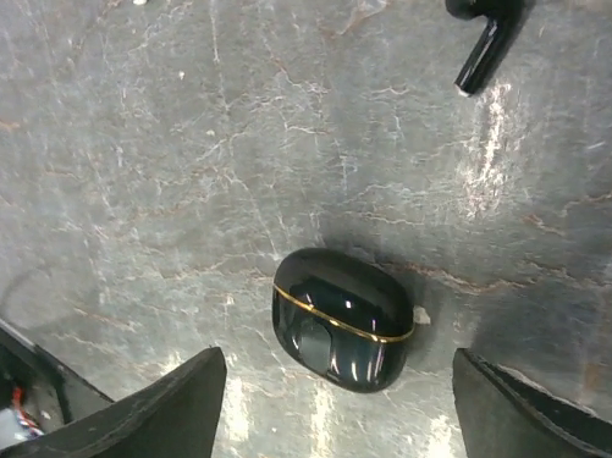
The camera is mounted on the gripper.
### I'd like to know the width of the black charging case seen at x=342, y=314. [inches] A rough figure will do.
Roughly 2in.

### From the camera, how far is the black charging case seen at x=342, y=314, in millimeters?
Roughly 149mm.

